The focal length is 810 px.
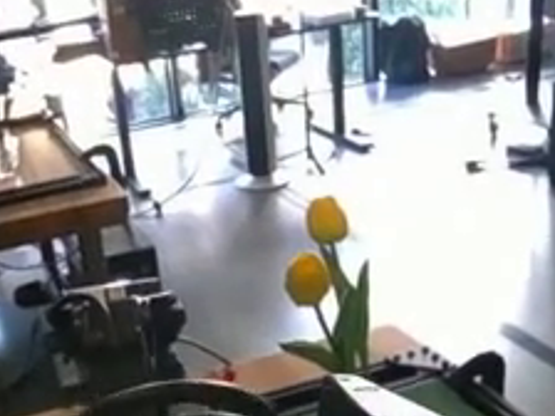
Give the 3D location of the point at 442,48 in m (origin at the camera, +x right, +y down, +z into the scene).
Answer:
(0.921, -0.925, 5.151)

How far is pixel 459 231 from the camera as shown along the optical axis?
3822 millimetres

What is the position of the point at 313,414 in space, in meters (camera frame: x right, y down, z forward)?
(0.040, 0.247, 0.975)

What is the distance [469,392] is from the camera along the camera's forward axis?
990 millimetres

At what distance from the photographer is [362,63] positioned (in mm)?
5121

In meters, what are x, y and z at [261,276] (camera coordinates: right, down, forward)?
(-0.080, 0.292, 3.500)

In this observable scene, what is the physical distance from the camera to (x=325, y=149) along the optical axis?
16.981ft

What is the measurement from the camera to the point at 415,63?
16.947 ft

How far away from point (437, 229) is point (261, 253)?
79.6 centimetres

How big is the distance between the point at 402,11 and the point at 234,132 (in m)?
1.190

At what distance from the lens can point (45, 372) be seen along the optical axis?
2.576 metres

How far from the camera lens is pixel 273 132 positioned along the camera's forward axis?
15.698 feet

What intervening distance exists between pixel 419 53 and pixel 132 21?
1.773 m

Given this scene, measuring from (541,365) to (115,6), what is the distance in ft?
9.205

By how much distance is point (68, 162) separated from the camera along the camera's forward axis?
214.9cm

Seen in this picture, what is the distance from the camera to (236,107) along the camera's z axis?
15.854 feet
